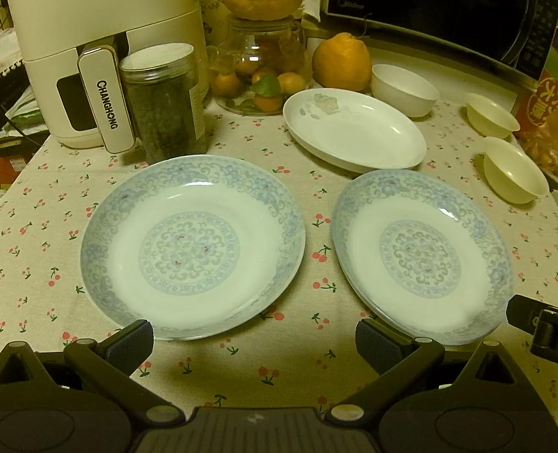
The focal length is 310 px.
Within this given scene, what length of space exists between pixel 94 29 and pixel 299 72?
271mm

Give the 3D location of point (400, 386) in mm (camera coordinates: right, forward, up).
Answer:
(32, 68, -40)

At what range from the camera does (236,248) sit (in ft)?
0.815

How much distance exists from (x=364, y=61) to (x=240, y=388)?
452 mm

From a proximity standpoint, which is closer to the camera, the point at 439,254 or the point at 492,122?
the point at 439,254

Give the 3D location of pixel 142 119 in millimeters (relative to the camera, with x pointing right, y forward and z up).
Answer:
(-128, 269, 105)

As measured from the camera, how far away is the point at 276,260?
0.774 feet

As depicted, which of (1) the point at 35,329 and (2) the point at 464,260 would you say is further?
(2) the point at 464,260

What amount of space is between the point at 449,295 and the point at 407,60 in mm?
457

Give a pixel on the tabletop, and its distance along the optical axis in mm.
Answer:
(25,198), 282 mm

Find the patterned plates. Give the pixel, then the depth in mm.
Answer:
[193, 253], 243 mm

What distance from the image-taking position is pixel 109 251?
0.234 metres

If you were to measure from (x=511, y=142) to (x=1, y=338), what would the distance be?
766 mm

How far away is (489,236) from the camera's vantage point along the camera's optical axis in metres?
0.259

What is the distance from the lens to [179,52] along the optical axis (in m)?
0.248

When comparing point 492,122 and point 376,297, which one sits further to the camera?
point 492,122

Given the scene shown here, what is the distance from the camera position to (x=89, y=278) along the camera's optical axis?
0.200 metres

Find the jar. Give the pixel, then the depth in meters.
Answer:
[164, 102], 0.258 meters

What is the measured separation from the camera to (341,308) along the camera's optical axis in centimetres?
22.6

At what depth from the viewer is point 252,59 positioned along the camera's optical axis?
0.352 meters
